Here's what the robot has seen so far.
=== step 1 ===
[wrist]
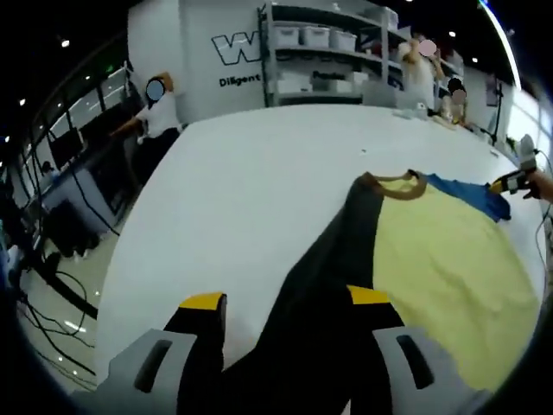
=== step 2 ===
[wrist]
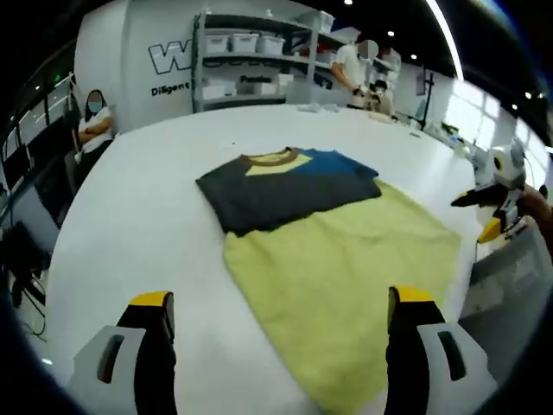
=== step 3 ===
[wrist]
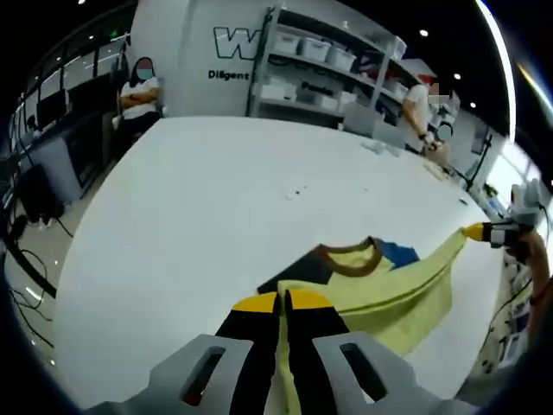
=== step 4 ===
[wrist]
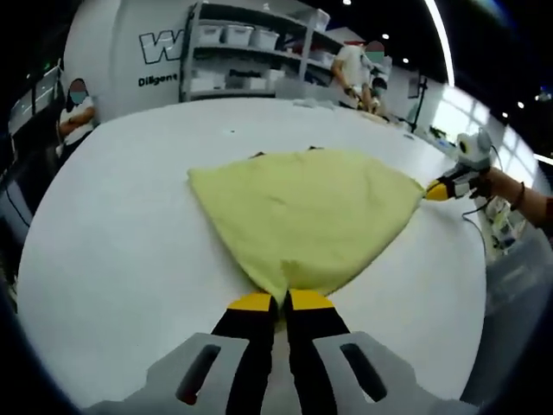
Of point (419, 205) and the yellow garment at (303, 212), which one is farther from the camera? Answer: Point (419, 205)
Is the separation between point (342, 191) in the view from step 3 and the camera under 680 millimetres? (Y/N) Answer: Y
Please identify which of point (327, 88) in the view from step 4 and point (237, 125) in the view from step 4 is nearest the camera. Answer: Point (237, 125) in the view from step 4
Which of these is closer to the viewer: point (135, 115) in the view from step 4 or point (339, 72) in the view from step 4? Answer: Point (135, 115) in the view from step 4
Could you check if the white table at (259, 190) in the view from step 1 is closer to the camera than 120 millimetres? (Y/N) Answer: N
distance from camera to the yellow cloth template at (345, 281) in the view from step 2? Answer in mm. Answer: ~179 millimetres
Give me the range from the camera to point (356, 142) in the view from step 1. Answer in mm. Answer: ~406 millimetres
